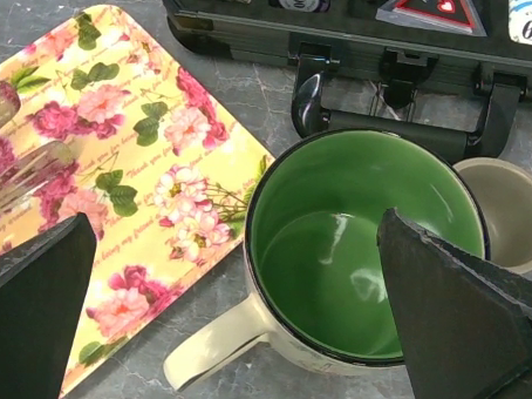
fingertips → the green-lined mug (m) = 0.132
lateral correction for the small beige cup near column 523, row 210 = right
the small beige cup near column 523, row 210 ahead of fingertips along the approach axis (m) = 0.081
